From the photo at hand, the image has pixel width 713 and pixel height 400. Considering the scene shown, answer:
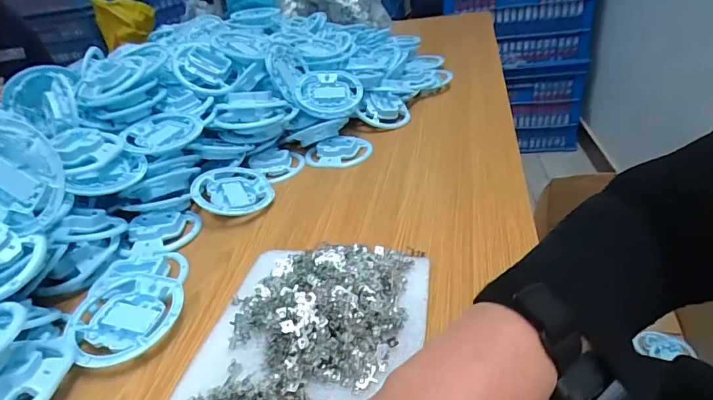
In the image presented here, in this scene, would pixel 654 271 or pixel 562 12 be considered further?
pixel 562 12

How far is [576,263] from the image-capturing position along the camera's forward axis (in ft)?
1.124

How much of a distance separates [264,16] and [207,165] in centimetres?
45.1

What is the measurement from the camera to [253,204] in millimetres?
582

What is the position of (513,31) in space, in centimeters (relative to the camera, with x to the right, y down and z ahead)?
(62.4, -67.1, 177.1)

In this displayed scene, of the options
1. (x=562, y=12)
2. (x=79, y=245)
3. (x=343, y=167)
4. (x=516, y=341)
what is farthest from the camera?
(x=562, y=12)

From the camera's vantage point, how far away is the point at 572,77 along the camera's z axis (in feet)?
6.134

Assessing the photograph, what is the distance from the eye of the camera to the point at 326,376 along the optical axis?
0.344m

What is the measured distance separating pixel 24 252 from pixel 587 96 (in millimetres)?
2104

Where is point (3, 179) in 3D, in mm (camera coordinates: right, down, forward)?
(-326, -19, 413)

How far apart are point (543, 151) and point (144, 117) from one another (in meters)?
1.919

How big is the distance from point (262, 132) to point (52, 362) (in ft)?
1.371

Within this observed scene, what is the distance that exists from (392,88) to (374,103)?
49mm

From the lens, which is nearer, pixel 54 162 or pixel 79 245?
pixel 54 162

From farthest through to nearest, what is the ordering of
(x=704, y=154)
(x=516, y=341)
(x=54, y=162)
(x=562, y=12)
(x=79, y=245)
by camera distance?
(x=562, y=12) > (x=79, y=245) > (x=54, y=162) > (x=704, y=154) > (x=516, y=341)

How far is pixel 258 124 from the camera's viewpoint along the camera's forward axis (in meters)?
0.661

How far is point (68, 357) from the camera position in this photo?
1.233 feet

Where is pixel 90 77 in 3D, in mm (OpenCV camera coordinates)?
(-373, -173, 626)

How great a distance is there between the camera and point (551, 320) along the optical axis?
0.245m

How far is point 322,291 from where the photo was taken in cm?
37.4

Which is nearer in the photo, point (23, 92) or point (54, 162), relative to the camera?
point (54, 162)

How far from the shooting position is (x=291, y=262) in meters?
0.440

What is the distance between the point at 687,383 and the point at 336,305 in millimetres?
367
